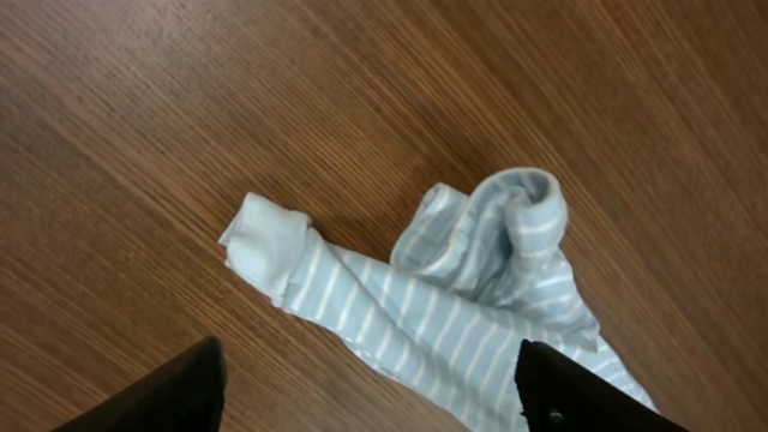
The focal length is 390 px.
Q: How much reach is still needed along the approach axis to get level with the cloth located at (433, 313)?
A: Around 7.2 cm forward.
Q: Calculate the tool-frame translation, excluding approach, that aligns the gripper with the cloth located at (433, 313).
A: The gripper should go 2.4 cm to the right and 4.4 cm down.
